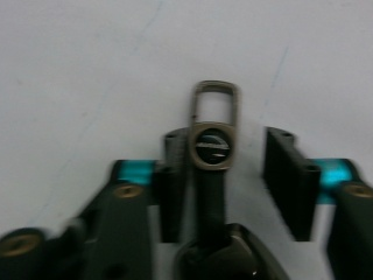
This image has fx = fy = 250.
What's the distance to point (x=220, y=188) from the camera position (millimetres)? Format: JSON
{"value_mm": 85}
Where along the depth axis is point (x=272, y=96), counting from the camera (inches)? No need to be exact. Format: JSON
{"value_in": 5}
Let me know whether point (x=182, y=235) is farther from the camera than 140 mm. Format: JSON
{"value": false}
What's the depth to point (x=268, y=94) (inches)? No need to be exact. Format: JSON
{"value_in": 5}
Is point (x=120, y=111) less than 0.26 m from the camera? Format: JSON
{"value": true}
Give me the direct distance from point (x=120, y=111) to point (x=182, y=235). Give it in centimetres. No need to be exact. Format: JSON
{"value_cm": 7}
